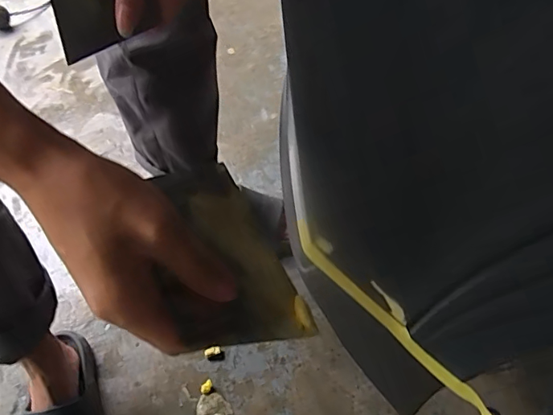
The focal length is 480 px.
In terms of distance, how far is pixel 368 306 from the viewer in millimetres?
306

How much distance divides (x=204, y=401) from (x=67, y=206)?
541 mm

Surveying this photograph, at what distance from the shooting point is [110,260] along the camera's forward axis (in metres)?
0.225

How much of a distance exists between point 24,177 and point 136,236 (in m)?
0.061

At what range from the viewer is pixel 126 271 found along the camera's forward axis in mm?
230

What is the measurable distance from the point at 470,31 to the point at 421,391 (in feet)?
0.821

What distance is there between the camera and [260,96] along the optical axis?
1.197 metres

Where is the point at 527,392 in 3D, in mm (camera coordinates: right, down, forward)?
(354, 264, 661)

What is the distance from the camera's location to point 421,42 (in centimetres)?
32.0

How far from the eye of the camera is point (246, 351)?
73.9 cm

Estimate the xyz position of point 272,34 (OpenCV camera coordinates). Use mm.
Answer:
(-16, -488, 1461)

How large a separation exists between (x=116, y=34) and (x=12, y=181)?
7.16 inches

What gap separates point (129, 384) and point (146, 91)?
433 mm

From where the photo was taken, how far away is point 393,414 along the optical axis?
66.7 cm

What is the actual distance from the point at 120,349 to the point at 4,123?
1.988ft

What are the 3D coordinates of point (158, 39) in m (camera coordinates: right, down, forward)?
(-0.141, -0.196, 0.594)

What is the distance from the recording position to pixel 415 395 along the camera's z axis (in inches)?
14.28

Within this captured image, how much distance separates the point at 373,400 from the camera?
0.681m
